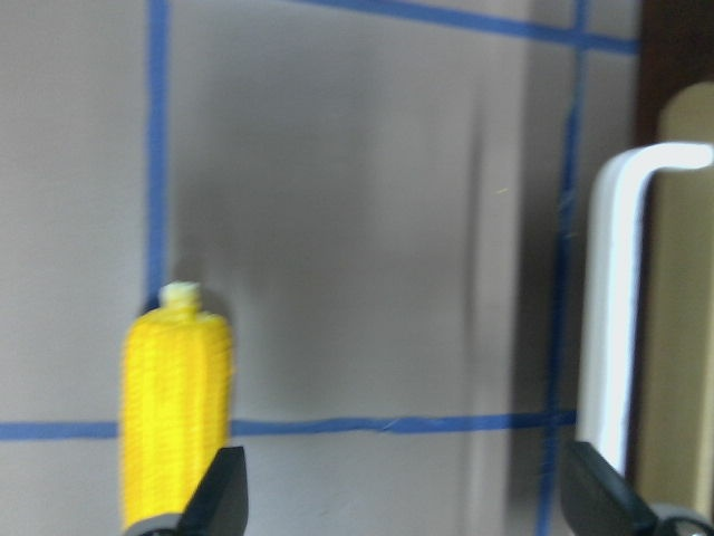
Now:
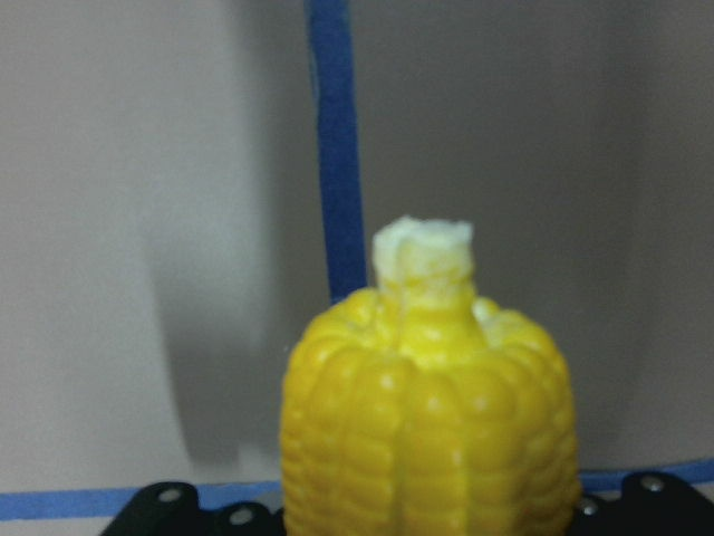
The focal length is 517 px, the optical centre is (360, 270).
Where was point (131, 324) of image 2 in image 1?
[30, 325]
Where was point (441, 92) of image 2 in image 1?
[206, 230]
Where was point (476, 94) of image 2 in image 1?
[223, 233]
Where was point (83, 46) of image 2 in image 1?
[35, 188]
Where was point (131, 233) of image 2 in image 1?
[40, 277]
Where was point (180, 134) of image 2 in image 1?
[77, 233]
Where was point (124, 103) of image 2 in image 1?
[51, 215]
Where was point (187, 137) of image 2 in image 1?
[81, 235]
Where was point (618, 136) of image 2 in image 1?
[285, 258]
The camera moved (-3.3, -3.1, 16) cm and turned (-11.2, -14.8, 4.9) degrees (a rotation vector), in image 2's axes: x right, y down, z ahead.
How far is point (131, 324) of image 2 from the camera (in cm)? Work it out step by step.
Same point in image 1: (30, 325)
Lens distortion: small
Without the rotation = (30, 325) rotated by (11.2, 14.8, -4.9) degrees = (197, 242)
Shift in y = 242 - 324 = -82 px
Pixels from centre = 242 - 270 = -28 px
Depth = (focal length × move down - pixels from centre × move ahead) / shift = (517 × (-3.1) - (-28) × 16) / (-82) = (-1602.7 - (-448)) / (-82) = -1154.7 / (-82) = 14.1 cm
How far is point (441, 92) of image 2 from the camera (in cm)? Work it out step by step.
Same point in image 1: (206, 230)
Lens distortion: small
Without the rotation = (206, 230) rotated by (11.2, 14.8, -4.9) degrees = (334, 137)
Shift in x = 334 - 441 = -107 px
Pixels from centre = 334 - 360 = -26 px
Depth = (focal length × move right - pixels from centre × move ahead) / shift = (517 × (-3.3) - (-26) × 16) / (-107) = (-1706.1 - (-416)) / (-107) = -1290.1 / (-107) = 12.1 cm
